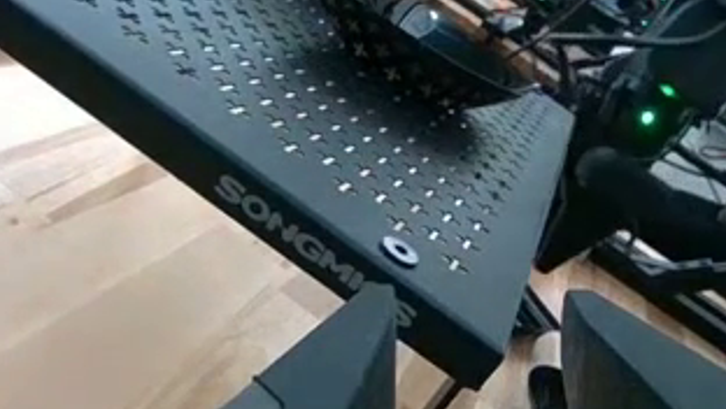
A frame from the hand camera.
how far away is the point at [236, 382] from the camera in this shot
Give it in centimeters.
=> About 34.1 centimeters.
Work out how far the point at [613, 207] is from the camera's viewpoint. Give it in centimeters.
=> About 51.3 centimeters.
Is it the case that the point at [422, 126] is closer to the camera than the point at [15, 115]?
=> Yes.
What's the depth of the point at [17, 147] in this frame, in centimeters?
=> About 40.2 centimeters.
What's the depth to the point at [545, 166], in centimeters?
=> About 28.9 centimeters.
